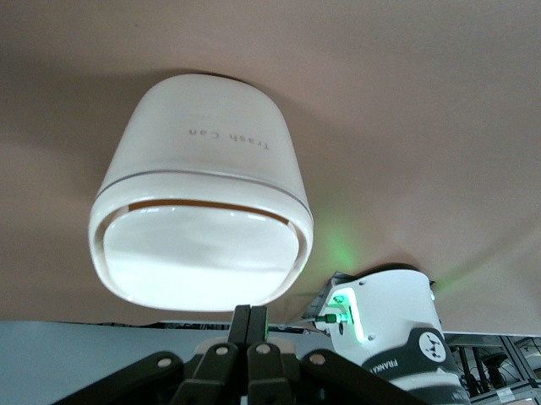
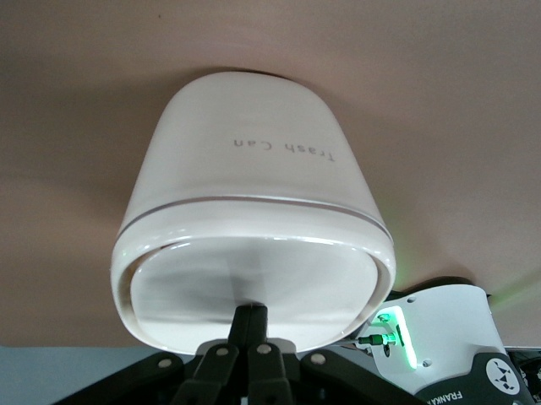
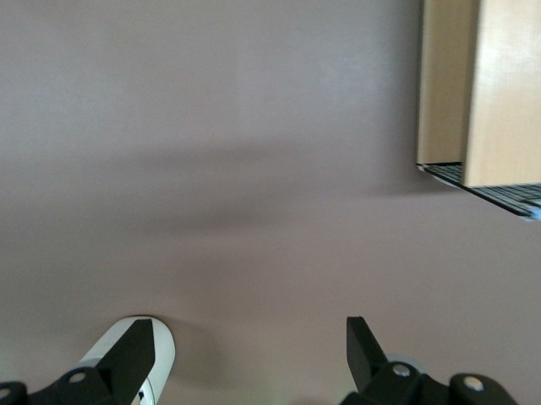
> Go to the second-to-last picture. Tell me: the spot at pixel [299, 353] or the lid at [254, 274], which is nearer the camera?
The lid at [254, 274]
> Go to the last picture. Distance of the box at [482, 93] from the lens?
Around 0.337 metres
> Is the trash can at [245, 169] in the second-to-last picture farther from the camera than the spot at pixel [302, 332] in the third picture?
No
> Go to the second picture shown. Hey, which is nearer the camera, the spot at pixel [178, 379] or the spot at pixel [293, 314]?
The spot at pixel [178, 379]
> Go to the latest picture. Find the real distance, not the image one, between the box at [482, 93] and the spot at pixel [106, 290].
Around 0.661 metres
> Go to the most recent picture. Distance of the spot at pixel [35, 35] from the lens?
Around 0.490 metres
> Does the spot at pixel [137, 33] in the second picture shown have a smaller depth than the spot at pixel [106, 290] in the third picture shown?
Yes
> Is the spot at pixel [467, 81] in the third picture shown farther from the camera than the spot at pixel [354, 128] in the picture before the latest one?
Yes
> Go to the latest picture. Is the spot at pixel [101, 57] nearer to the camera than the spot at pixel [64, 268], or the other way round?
The spot at pixel [101, 57]
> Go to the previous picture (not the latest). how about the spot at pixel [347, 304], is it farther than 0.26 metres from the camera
No
